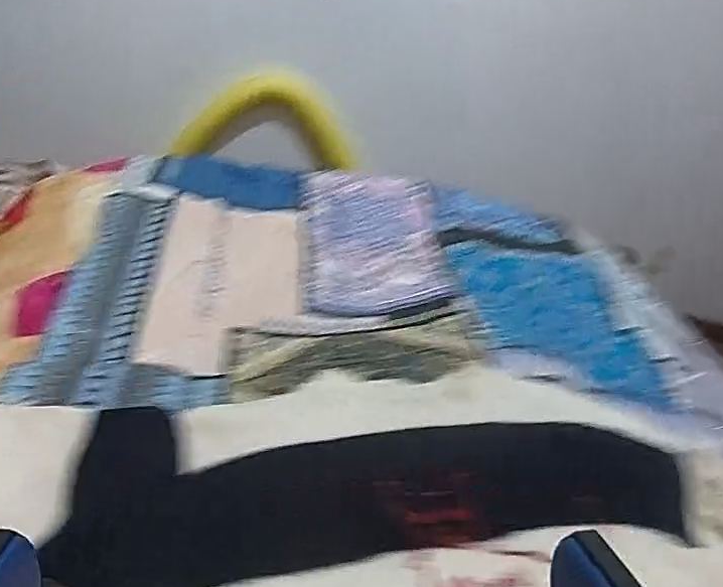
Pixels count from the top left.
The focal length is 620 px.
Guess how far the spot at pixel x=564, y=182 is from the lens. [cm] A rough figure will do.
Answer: Approximately 171 centimetres
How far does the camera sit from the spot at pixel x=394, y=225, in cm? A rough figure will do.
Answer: Approximately 81 centimetres
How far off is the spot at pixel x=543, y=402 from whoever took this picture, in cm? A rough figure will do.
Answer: Approximately 48 centimetres
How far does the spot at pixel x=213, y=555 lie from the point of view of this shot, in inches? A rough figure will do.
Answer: Approximately 12 inches
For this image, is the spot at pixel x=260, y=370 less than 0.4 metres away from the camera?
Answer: No
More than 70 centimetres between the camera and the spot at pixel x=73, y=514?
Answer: No
